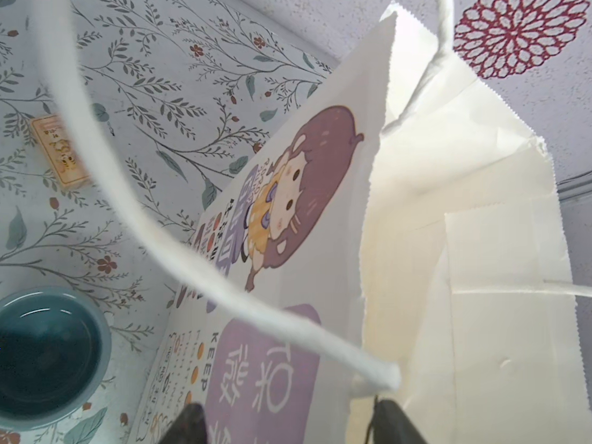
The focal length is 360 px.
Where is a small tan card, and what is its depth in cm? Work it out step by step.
Pixel: (48, 128)
Endpoints: (42, 117), (76, 186)
Size in the image = sqrt((76 - 42)^2 + (186 - 117)^2) = 77 px
True size: about 6.2 cm
Depth = focal length * true size / size in the image = 360 * 6.2 / 77 = 29.0 cm
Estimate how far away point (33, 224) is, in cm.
28.9
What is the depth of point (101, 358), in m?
0.229
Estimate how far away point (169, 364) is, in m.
0.255
